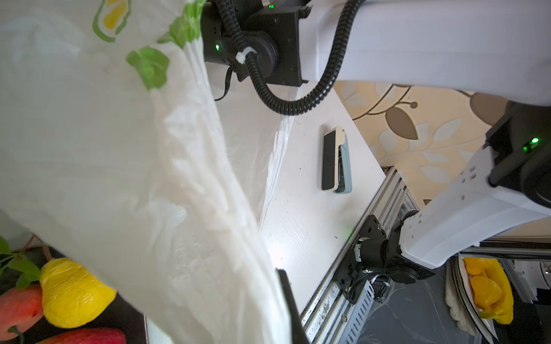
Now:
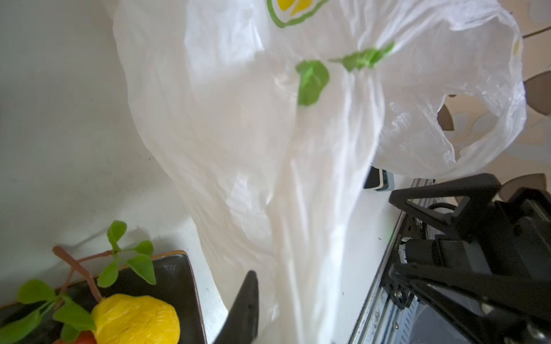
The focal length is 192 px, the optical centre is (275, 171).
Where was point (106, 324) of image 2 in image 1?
[50, 277]
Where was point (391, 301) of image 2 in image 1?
[343, 296]
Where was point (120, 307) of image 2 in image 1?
[64, 266]
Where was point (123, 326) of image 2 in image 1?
[64, 279]
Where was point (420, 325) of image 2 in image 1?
[374, 321]
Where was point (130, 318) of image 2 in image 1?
[70, 273]
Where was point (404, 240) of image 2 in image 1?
[361, 240]
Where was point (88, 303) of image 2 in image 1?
[41, 262]
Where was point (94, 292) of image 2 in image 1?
[46, 253]
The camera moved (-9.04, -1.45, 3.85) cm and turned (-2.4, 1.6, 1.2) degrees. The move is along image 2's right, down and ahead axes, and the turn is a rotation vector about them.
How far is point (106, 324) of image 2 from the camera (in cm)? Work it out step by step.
Same point in image 1: (50, 277)
Lens distortion: small, but non-square pixels can throw off triangulation
Depth ~ 13.9 cm
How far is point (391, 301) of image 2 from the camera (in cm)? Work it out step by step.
Same point in image 1: (343, 296)
Lens distortion: small, but non-square pixels can throw off triangulation
Depth ~ 36.9 cm
